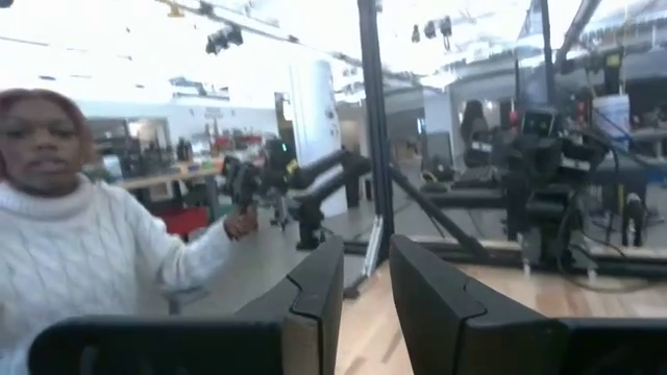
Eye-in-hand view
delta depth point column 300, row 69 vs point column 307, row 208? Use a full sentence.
Compared with point column 307, row 208, point column 300, row 69 is farther from the lens by 3.11 meters.
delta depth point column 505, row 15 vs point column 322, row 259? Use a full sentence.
Compared with point column 322, row 259, point column 505, row 15 is farther from the lens by 3.73 meters.
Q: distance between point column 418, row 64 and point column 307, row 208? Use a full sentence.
distance from point column 418, row 64 to point column 307, row 208 is roughly 3.77 meters
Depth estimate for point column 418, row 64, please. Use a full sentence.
Point column 418, row 64 sits 4.19 meters from the camera.
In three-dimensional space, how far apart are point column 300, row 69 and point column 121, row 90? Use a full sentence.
The real-world distance between point column 300, row 69 and point column 121, row 90 is approximately 2.12 meters.
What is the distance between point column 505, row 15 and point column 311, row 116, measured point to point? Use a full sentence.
The segment joining point column 505, row 15 and point column 311, row 116 has a length of 2.51 meters.
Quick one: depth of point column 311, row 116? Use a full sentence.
Point column 311, row 116 is at a depth of 4.17 meters.
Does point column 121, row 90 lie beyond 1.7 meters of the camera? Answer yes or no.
Yes
